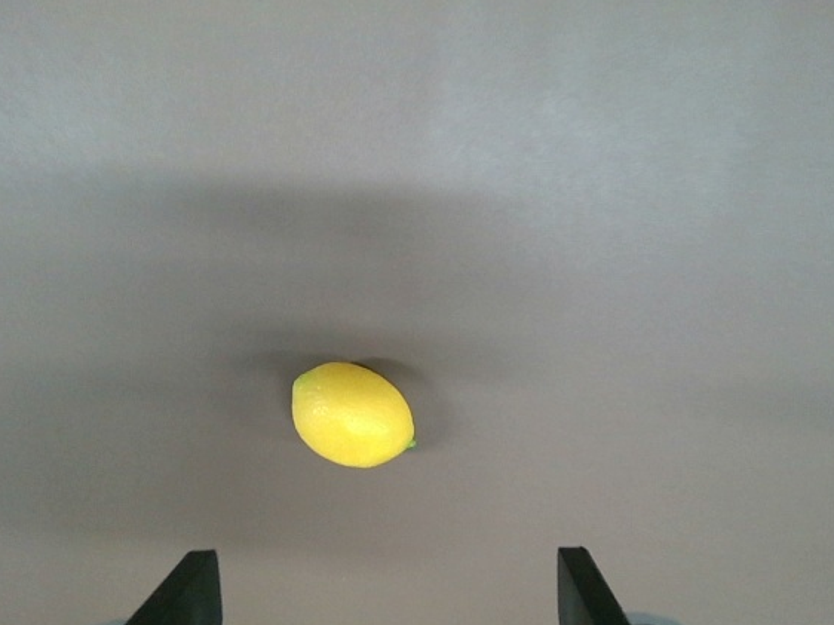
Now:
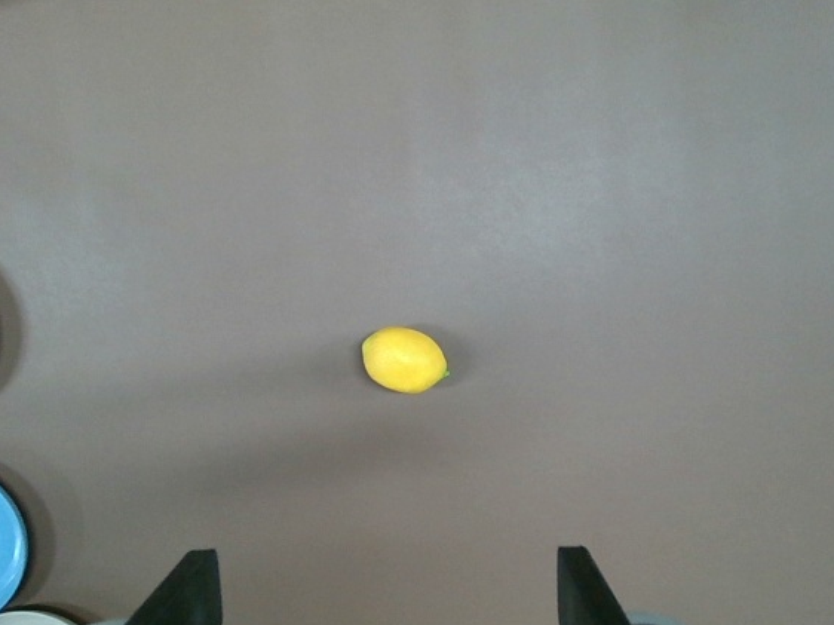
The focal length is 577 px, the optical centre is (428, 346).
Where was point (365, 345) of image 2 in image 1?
[298, 386]
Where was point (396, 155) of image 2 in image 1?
[409, 92]
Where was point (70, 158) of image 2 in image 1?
out of view
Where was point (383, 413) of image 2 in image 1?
[307, 471]
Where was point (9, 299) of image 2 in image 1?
out of view
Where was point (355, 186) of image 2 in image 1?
[331, 127]
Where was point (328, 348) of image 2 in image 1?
[244, 365]
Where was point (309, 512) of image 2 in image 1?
hidden
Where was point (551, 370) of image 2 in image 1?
[559, 468]
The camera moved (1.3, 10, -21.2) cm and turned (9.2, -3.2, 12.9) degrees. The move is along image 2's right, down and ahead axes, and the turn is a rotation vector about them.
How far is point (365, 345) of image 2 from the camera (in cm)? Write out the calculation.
In image 1: (298, 386)
Lens distortion: small
Corrected for the turn = (298, 386) rotated by (-9.2, 3.2, -12.9) degrees = (351, 505)
Disparity in y = 505 - 345 = 160 px
Pixels from centre = 505 - 346 = 159 px
Depth = (focal length × move down - pixels from centre × move ahead) / disparity = (577 × 10 - 159 × (-21.2)) / 160 = (5770 - (-3370.8)) / 160 = 9140.8 / 160 = 57.1 cm
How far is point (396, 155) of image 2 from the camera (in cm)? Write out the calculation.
In image 1: (409, 92)
Lens distortion: small
Corrected for the turn = (409, 92) rotated by (-9.2, 3.2, -12.9) degrees = (398, 202)
Disparity in y = 202 - 155 = 47 px
Pixels from centre = 202 - 346 = -144 px
Depth = (focal length × move down - pixels from centre × move ahead) / disparity = (577 × 10 - (-144) × (-21.2)) / 47 = (5770 - 3052.8) / 47 = 2717.2 / 47 = 57.8 cm
